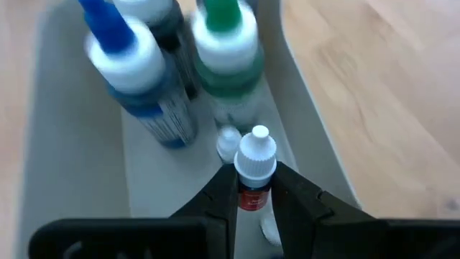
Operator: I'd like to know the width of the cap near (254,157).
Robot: approximately 0.6 inches
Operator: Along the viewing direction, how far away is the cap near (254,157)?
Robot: approximately 3.3 inches
